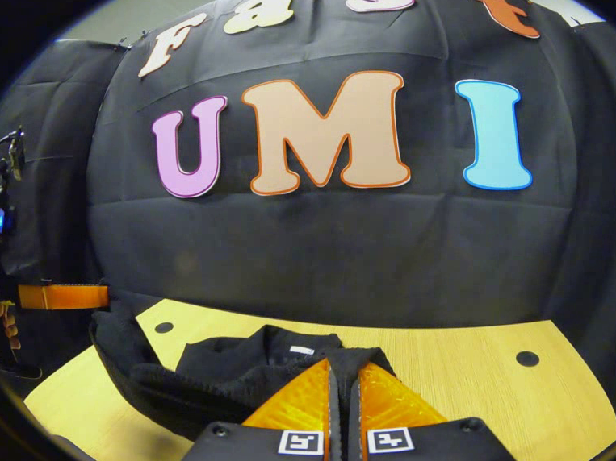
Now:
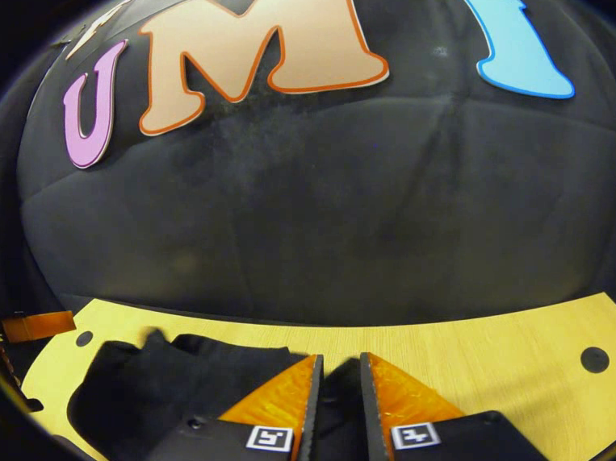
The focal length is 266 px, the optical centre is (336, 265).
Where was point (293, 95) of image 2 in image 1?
[354, 187]
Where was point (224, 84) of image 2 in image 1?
[313, 172]
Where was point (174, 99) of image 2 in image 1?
[279, 174]
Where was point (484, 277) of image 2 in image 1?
[456, 305]
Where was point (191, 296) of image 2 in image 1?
[261, 304]
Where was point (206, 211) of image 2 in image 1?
[288, 249]
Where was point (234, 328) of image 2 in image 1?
[296, 324]
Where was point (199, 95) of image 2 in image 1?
[296, 175]
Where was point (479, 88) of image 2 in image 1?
[463, 187]
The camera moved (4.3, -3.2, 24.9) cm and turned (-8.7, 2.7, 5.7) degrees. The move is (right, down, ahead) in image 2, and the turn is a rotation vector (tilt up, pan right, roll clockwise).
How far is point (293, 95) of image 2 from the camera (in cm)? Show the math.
In image 1: (354, 187)
Lens distortion: too large to triangulate
Estimated depth: about 26.2 cm
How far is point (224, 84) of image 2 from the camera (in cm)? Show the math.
In image 1: (313, 172)
Lens distortion: too large to triangulate
Estimated depth: about 24.8 cm
